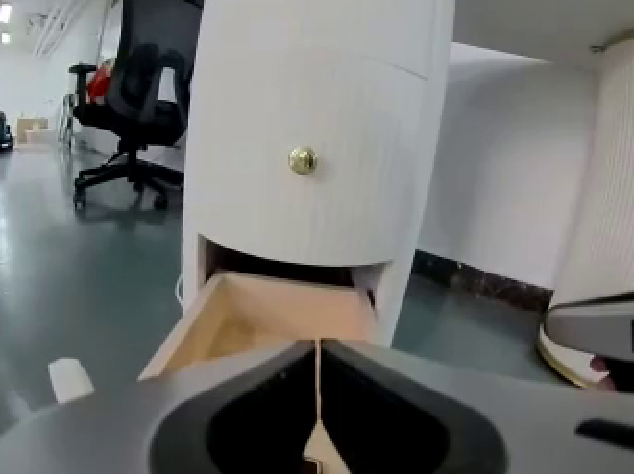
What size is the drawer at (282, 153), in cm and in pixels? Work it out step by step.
Real size: about 27.9 cm
Edges: (189, 143), (420, 170)
Size in the image = sqrt((420 - 189)^2 + (170 - 143)^2) = 233 px
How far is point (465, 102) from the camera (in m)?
0.79
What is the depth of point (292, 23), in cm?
25.8
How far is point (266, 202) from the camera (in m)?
0.29
